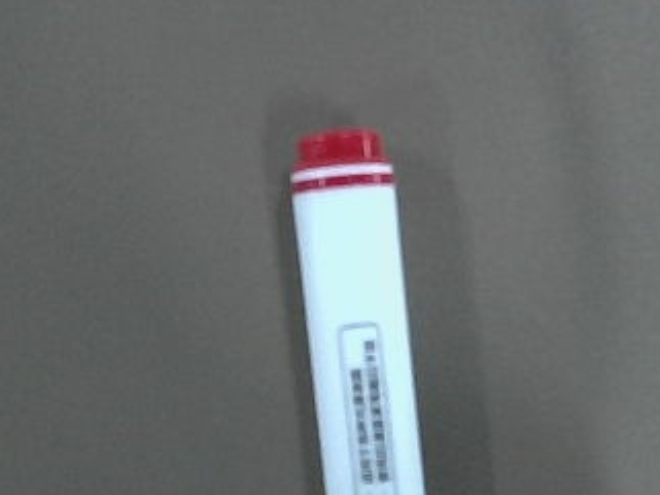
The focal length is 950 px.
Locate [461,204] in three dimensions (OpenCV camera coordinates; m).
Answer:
(0.022, -0.007, 0.155)

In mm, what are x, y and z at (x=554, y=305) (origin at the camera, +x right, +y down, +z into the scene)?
(37, 9, 154)

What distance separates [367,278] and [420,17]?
0.045 m

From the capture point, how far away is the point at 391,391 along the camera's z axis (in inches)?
5.58

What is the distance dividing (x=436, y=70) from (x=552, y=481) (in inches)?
2.76

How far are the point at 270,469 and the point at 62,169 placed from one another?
5.9cm

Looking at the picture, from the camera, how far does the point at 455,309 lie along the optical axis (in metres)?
0.155

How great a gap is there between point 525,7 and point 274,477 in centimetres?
8.7

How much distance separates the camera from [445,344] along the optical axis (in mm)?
155

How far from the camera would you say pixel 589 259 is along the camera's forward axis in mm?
154

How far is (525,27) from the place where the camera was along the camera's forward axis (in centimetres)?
15.5

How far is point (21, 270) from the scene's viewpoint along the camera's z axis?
15.9 cm

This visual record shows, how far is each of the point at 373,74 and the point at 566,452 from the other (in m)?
0.070

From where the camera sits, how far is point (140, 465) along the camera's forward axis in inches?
6.18

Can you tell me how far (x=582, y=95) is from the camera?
154 millimetres

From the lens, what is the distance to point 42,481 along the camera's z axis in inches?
6.21

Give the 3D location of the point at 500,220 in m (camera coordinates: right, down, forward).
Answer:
(0.028, -0.004, 0.155)
